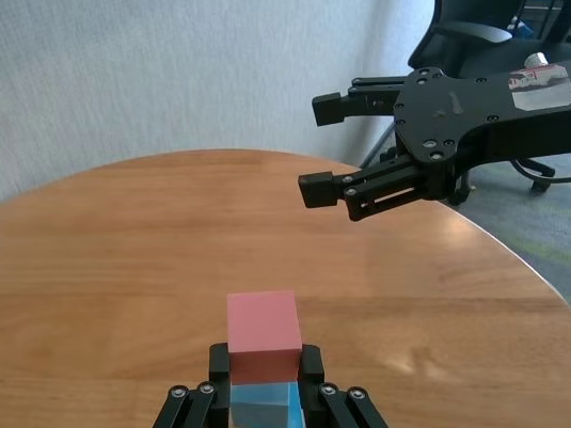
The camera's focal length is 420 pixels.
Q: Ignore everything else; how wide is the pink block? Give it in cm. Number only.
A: 2.8
